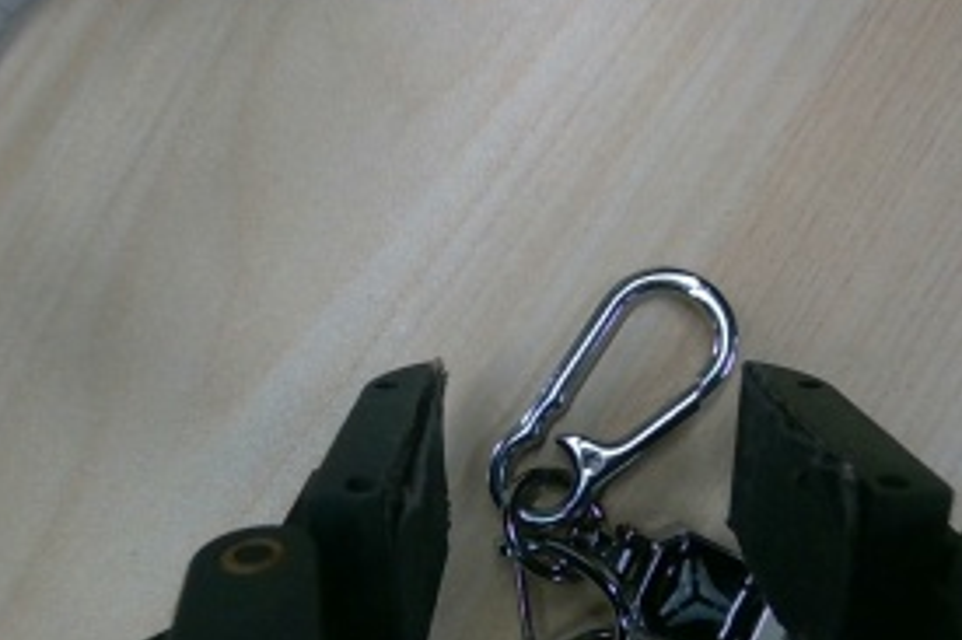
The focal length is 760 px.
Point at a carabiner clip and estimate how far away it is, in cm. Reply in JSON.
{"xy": [599, 459], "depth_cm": 11.5}
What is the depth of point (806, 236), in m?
0.119
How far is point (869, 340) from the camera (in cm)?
11.8
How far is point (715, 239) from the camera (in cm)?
12.0
